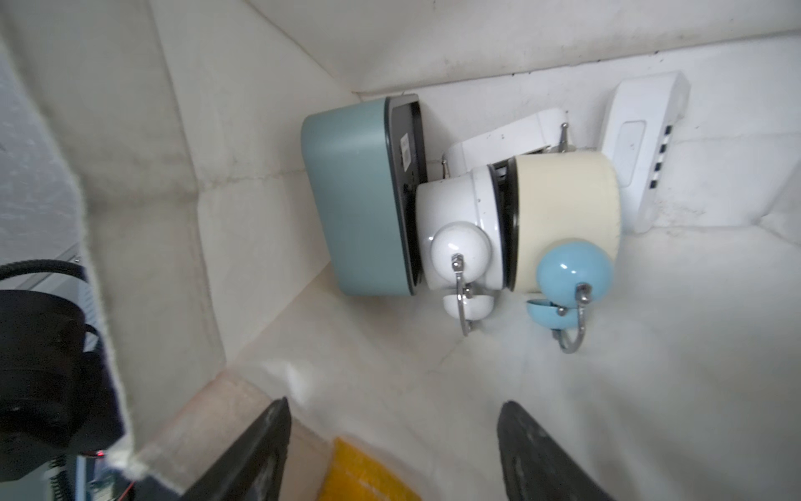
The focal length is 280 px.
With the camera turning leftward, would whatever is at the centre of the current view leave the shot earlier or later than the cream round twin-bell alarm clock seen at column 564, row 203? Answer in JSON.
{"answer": "later"}
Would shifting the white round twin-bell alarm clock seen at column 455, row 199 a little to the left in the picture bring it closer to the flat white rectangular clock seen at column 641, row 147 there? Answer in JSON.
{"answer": "no"}
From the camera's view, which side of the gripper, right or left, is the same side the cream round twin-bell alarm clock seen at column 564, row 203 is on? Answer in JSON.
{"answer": "right"}
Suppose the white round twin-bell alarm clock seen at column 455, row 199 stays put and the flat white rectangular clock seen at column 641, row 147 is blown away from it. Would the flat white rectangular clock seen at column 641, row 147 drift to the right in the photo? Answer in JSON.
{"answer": "yes"}
